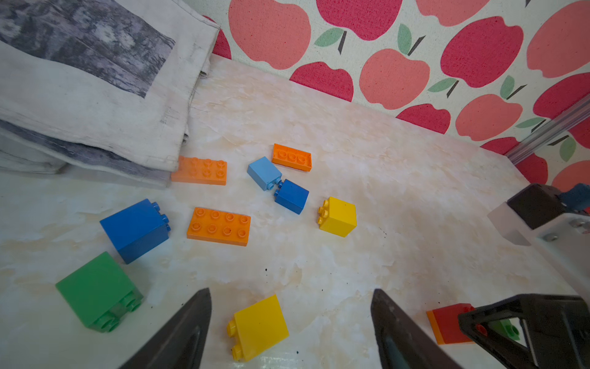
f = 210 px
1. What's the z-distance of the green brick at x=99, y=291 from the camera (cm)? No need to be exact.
Around 15 cm
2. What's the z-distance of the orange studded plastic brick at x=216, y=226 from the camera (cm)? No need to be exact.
Around 22 cm
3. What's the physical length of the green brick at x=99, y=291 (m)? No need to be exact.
Around 0.05 m
